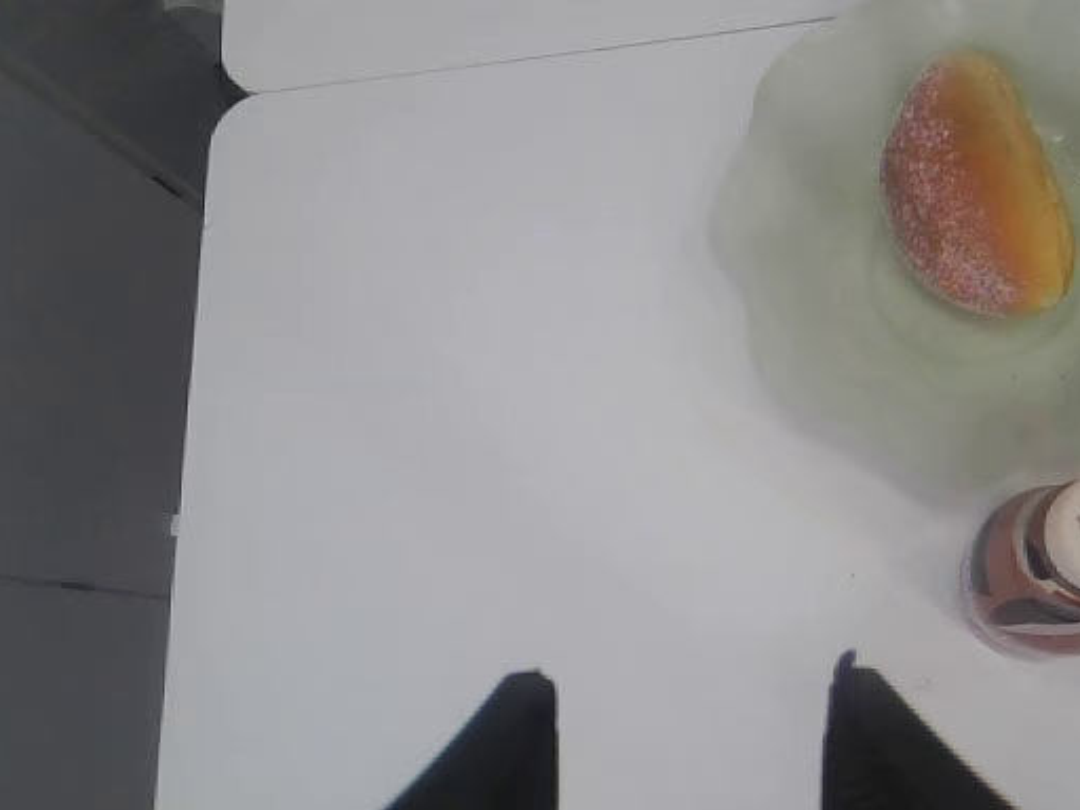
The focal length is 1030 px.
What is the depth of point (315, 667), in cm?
48.2
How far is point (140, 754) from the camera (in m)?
1.159
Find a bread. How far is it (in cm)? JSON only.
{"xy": [975, 209], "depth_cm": 40.1}
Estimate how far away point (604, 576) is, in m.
0.463
